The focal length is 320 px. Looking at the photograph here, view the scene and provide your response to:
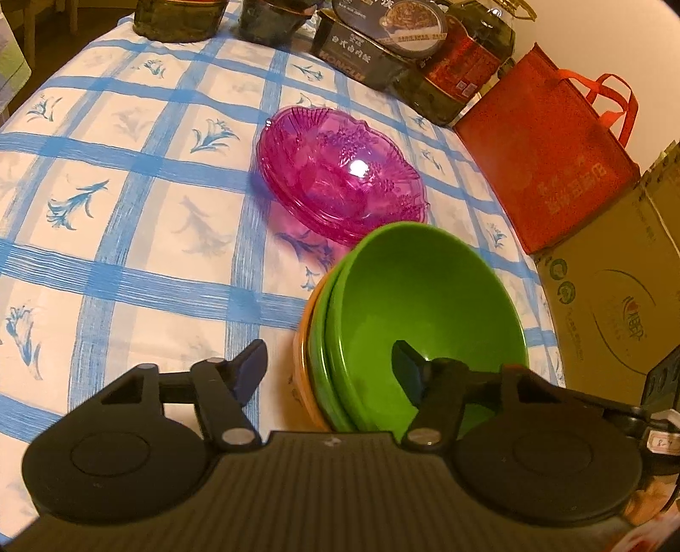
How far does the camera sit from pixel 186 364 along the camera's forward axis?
19.6 centimetres

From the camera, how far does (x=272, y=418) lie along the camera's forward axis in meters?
0.21

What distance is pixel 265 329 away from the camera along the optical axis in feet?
0.77

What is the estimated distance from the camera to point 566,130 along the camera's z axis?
40.4 centimetres

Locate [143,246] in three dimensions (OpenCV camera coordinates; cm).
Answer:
(-14.7, -1.7, 21.7)

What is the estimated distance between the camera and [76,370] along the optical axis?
154 millimetres

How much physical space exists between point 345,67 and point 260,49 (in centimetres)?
15.9

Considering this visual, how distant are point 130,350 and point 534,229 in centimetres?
62.1

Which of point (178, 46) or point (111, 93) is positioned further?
point (178, 46)

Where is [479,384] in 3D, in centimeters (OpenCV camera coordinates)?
(4.7, 3.7, 8.8)

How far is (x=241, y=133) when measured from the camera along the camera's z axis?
317 millimetres

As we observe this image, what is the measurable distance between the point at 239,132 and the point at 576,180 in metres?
0.53

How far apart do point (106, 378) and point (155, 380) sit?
0.437 feet

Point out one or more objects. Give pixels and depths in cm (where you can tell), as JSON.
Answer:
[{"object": "pink glass dish", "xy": [340, 173]}, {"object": "blue-checked tablecloth", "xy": [128, 237], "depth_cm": 21.3}, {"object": "cardboard box", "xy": [616, 293]}, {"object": "red bag", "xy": [548, 157], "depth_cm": 44.9}]

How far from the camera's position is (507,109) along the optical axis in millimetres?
500

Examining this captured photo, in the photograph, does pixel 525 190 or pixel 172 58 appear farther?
pixel 525 190

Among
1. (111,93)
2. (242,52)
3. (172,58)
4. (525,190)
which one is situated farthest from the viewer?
(525,190)

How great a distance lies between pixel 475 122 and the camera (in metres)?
0.57
